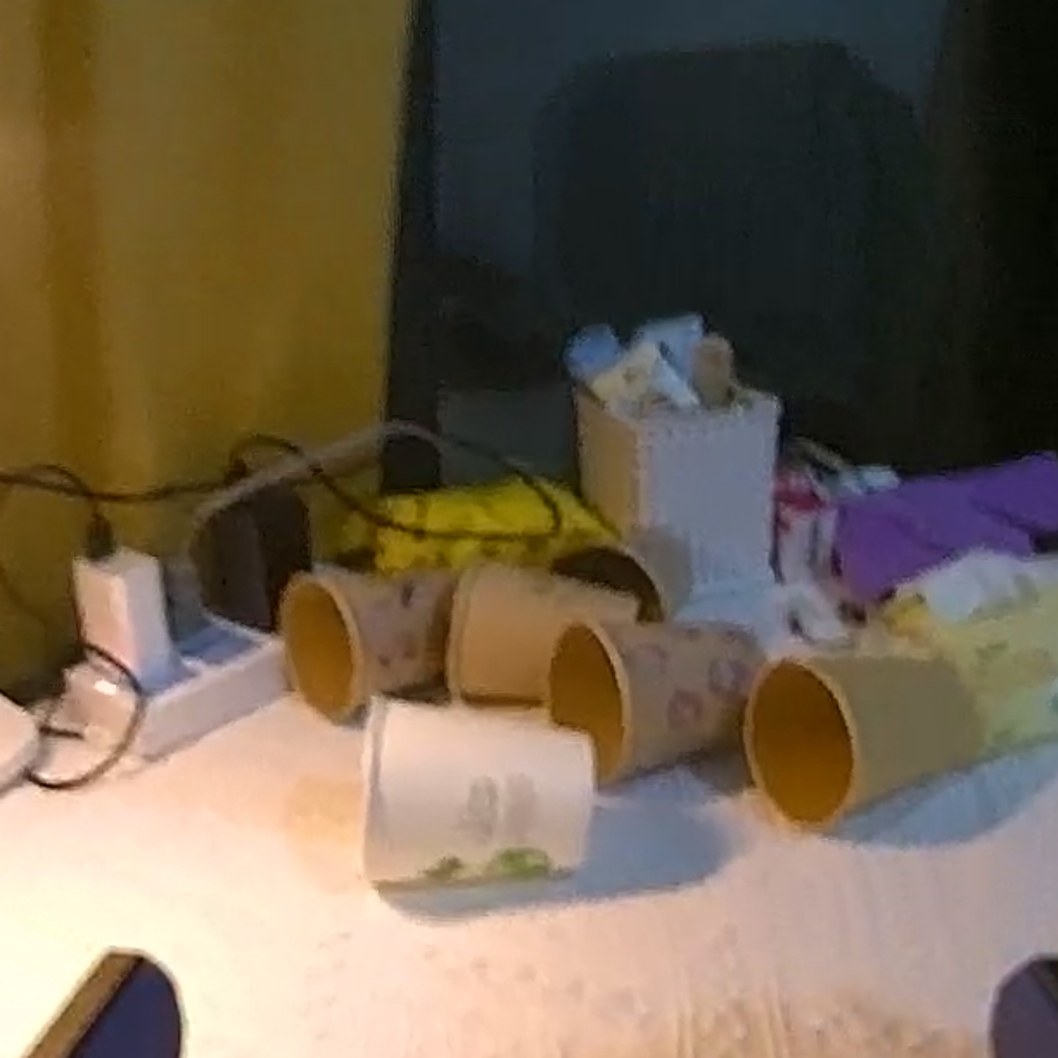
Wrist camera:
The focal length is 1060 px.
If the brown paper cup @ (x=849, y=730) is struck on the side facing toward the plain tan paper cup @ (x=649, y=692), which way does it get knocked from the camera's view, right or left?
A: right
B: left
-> A
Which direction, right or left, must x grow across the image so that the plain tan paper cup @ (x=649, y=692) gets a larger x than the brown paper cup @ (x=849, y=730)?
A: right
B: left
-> B
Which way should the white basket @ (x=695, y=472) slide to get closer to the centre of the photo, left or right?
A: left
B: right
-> A
